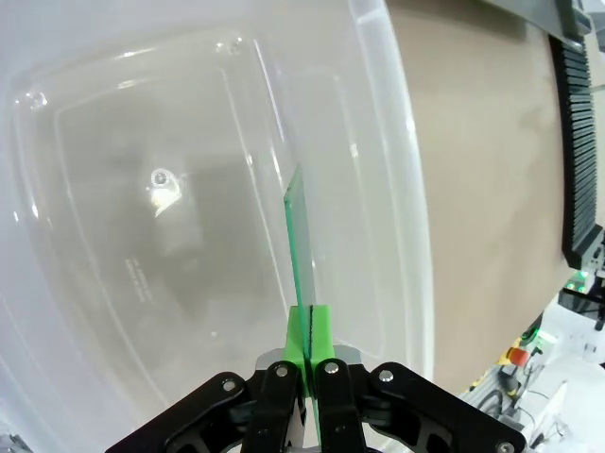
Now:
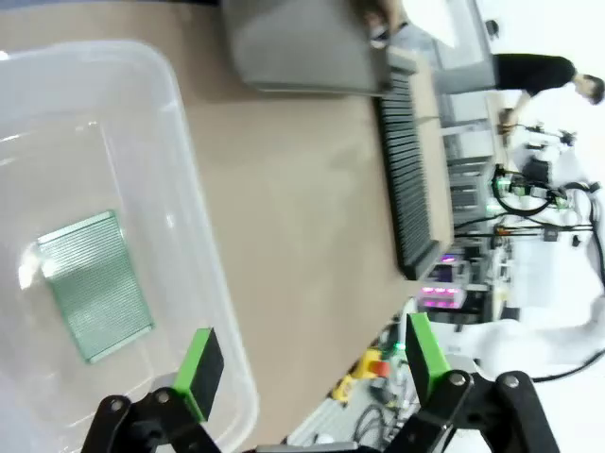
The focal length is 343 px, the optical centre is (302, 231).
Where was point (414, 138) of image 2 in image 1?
[589, 105]
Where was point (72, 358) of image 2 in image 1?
[199, 339]
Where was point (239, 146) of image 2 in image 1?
[428, 89]
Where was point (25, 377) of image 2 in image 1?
[134, 359]
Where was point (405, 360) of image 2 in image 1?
[538, 349]
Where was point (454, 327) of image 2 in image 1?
[595, 323]
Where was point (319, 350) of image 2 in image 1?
[476, 338]
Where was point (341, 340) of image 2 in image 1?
[499, 327]
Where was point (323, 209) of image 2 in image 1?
[508, 175]
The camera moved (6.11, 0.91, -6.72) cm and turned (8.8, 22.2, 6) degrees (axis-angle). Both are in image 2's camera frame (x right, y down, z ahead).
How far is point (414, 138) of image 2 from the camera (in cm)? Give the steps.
Same point in image 1: (589, 105)
Lens distortion: too large to triangulate
Depth by eye ≈ 75.1 cm
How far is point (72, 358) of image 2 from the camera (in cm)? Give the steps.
Same point in image 1: (199, 339)
Lens distortion: too large to triangulate
Depth by eye ≈ 24.2 cm
